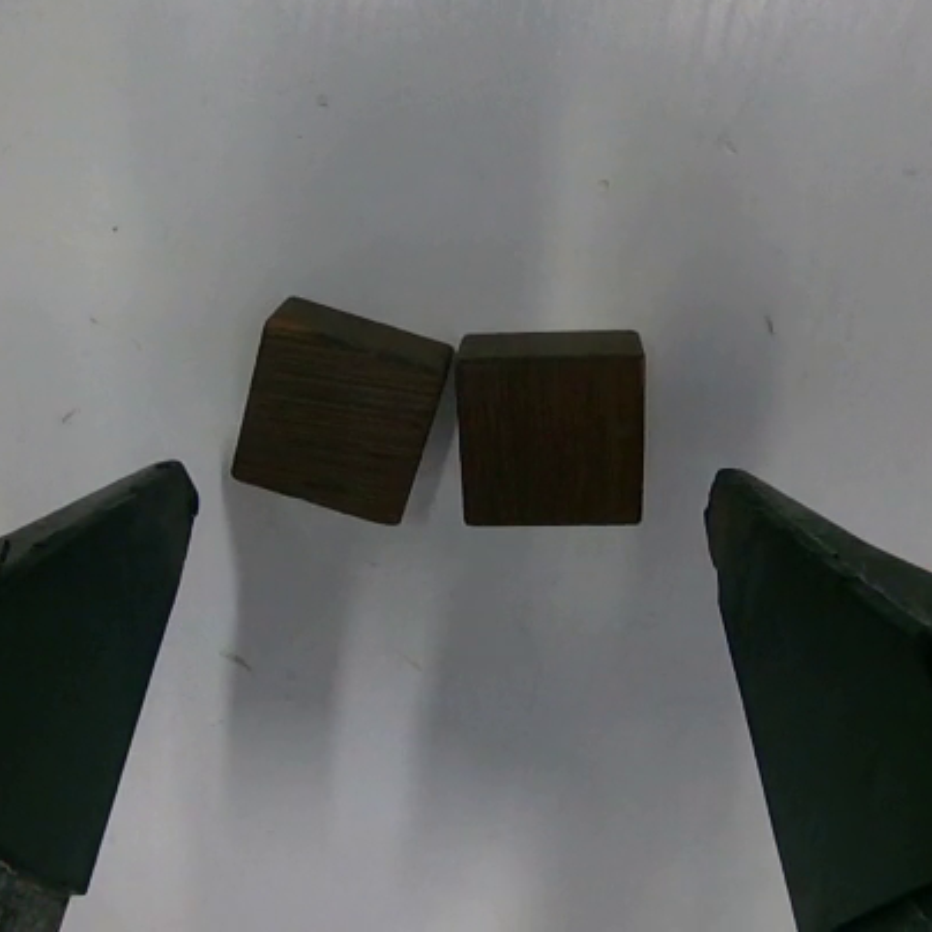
Would a straight approach by the gripper miss the square-set dark block at pixel (552, 430) by more than 4 cm?
A) Yes
B) No
B) No
Which way, left or right, should the tilted dark block at pixel (340, 411) be dragged across the image to reach the square-set dark block at pixel (552, 430)?
A) right
B) left
A) right
